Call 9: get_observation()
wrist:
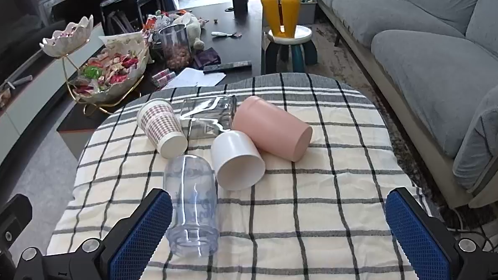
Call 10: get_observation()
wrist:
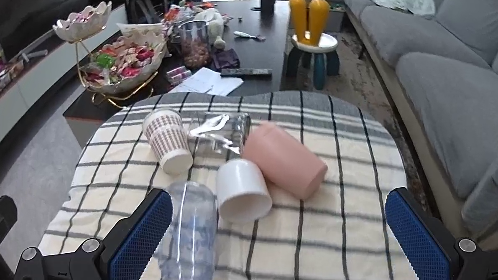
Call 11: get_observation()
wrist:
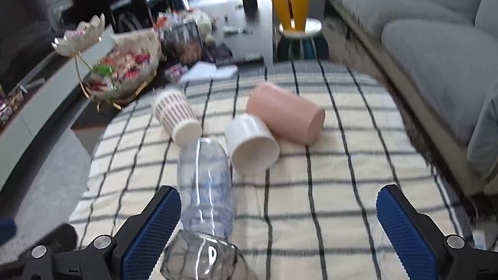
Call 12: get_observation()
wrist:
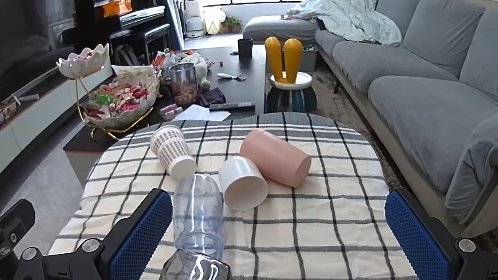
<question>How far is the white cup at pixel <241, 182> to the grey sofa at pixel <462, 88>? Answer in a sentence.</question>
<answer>The distance is about 120.7 cm.</answer>
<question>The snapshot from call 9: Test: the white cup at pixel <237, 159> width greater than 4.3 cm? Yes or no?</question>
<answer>Yes.</answer>
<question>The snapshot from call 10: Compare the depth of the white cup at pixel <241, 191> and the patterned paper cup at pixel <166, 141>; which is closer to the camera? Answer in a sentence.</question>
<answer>That's the white cup.</answer>
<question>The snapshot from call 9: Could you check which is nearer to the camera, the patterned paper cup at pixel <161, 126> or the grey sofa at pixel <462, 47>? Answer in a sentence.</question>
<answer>The patterned paper cup is closer to the camera.</answer>
